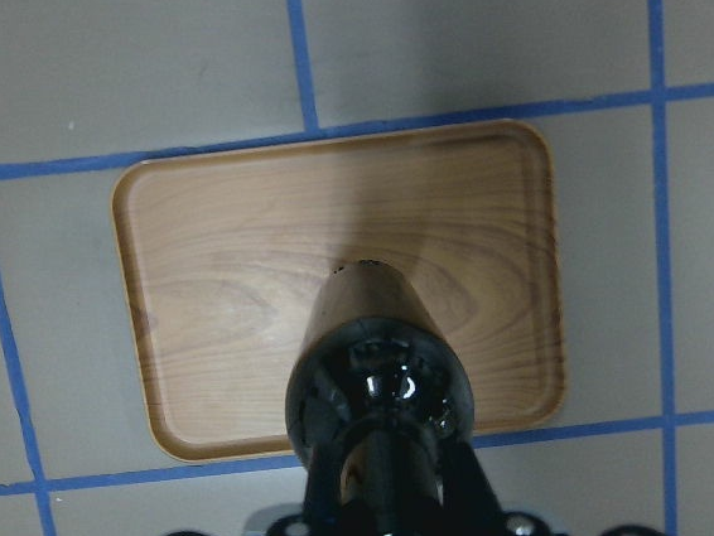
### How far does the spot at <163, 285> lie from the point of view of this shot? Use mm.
Looks like 422 millimeters.

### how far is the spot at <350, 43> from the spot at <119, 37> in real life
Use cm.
Somewhere around 15.8 centimeters.

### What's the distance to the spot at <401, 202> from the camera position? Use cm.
41.7 centimeters or so.

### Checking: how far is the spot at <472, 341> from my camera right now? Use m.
Approximately 0.434 meters.

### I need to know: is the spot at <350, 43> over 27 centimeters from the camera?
Yep

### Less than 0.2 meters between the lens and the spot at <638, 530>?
Yep

